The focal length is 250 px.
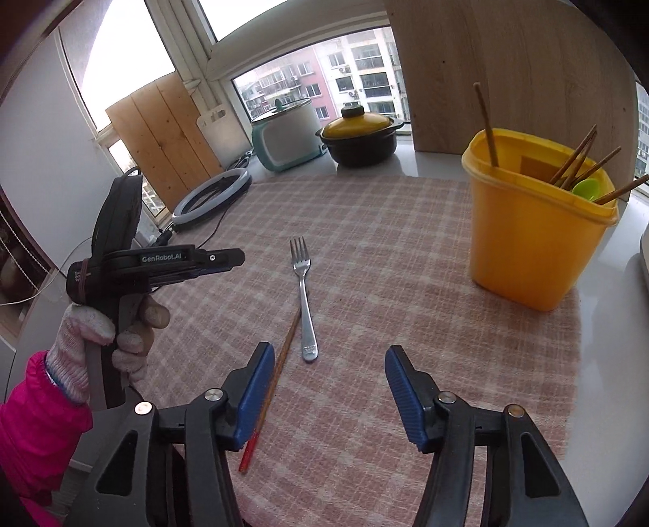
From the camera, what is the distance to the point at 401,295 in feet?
0.865

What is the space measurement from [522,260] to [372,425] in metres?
0.193

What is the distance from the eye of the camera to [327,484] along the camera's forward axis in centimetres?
16.2

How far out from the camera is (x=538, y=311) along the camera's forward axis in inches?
7.55

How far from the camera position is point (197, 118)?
0.611 meters

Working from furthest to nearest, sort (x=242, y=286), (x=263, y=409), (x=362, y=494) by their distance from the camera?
(x=242, y=286), (x=263, y=409), (x=362, y=494)

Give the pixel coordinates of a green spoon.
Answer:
(586,189)

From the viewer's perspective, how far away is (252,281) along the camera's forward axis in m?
0.353

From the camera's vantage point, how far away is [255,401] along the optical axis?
0.083 metres

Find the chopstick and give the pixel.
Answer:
[274,381]

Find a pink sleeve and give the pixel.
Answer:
[37,430]

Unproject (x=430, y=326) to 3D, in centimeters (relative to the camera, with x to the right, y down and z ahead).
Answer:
(10.3, 4.4, 23.1)

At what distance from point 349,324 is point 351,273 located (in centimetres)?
7.1

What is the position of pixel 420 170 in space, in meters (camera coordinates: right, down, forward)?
(0.179, -0.214, 0.420)

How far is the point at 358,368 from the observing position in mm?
227

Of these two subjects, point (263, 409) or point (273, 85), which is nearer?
point (263, 409)

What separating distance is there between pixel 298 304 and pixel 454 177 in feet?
1.140

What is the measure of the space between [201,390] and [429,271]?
30.8 centimetres

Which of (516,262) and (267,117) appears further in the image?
(267,117)

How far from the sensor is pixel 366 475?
15.9 cm
